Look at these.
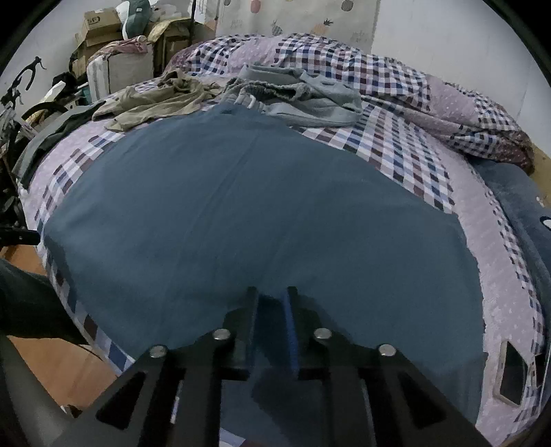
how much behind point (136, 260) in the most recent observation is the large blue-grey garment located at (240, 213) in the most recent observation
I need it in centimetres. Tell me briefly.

Around 4.1 cm, I think.

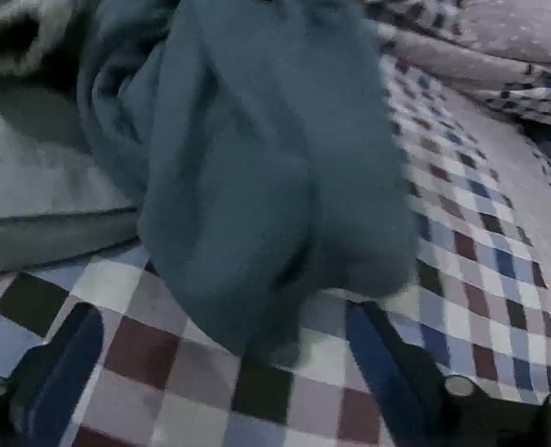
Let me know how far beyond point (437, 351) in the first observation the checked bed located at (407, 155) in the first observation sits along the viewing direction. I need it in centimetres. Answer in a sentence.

The checked bed located at (407, 155) in the first observation is 25.9 cm farther back.

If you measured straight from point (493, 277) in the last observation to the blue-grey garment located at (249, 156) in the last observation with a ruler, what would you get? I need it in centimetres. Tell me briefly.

23.5 cm or so.

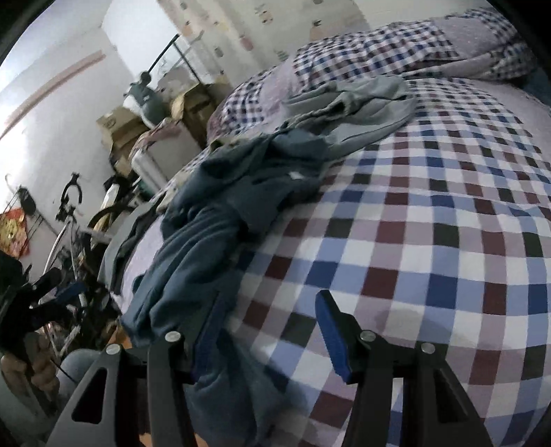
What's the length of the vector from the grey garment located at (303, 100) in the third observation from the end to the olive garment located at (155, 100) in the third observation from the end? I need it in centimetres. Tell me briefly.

roughly 33.9 cm

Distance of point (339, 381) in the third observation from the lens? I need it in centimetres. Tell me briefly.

About 10.7 cm.

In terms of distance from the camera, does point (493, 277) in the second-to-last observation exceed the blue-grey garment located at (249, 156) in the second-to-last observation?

Yes

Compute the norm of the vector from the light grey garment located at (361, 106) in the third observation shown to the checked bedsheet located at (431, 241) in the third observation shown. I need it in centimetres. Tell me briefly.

I get 36.5 cm.

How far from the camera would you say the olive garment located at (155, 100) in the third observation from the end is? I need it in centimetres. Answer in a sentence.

The camera is 35.4 cm from the olive garment located at (155, 100) in the third observation from the end.

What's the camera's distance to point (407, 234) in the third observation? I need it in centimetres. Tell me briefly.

Roughly 15.5 cm.

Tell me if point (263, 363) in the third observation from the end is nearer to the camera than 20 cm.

Yes

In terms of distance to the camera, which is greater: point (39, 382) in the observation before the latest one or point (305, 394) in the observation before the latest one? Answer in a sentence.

Point (305, 394) in the observation before the latest one is the farther one.

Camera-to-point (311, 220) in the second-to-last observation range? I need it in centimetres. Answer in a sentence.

The camera is 14.3 cm from point (311, 220) in the second-to-last observation.

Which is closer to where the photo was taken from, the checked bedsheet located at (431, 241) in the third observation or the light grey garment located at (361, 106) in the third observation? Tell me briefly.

That would be the checked bedsheet.

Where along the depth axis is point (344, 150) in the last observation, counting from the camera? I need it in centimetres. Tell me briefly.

It's roughly 32.7 cm from the lens.

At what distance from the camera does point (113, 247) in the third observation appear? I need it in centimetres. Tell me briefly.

Looks like 51.7 cm.

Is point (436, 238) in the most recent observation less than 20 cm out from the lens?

Yes

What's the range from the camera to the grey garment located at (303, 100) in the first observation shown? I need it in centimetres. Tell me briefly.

I'd estimate 39.1 cm.

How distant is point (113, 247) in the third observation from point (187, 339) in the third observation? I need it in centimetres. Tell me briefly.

It's about 64.1 cm.

